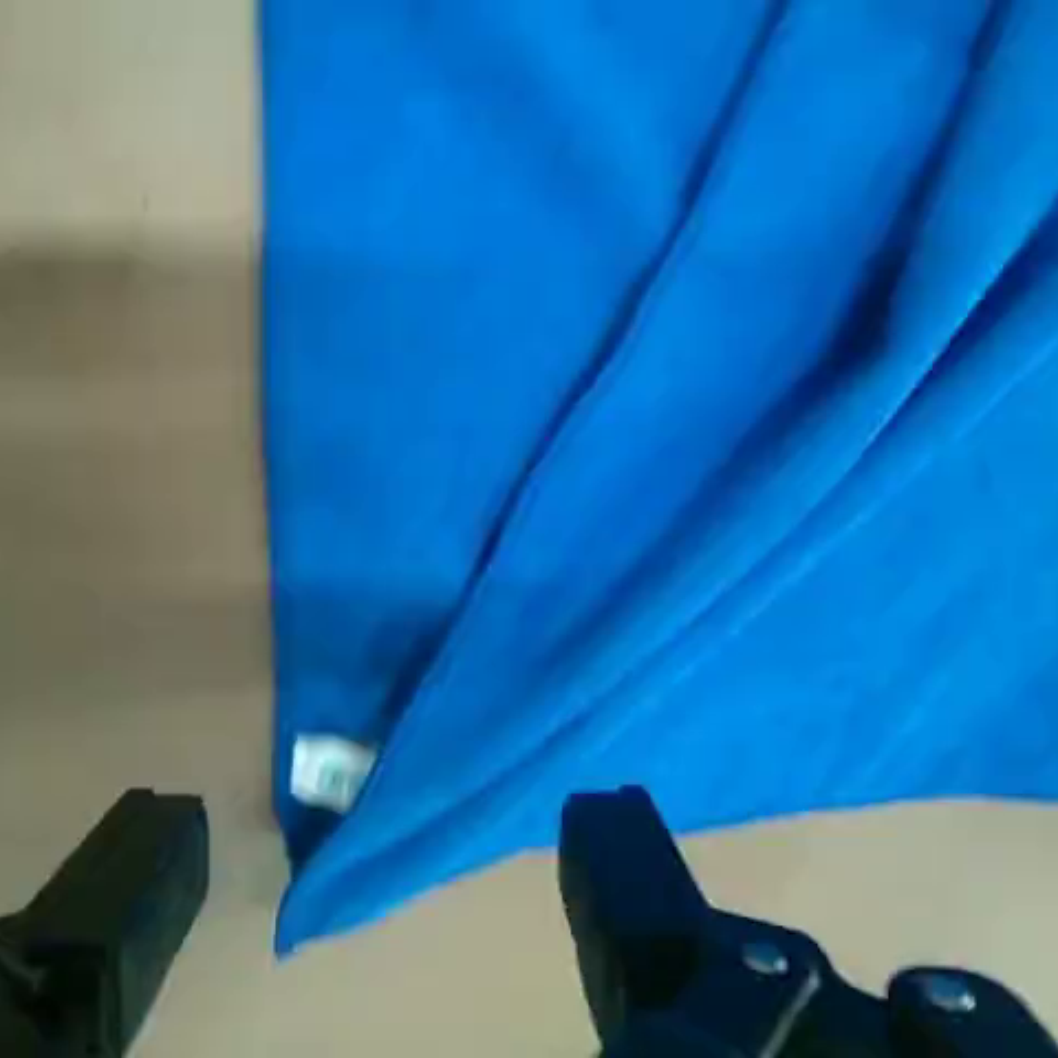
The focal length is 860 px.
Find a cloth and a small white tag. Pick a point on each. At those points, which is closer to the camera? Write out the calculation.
Cloth: pixel (706, 331), depth ≈ 24.8 cm
Small white tag: pixel (333, 765), depth ≈ 27.5 cm
Depths: 24.8 < 27.5
Answer: cloth
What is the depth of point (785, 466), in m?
0.27
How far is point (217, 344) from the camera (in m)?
0.22
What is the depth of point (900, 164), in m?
0.24
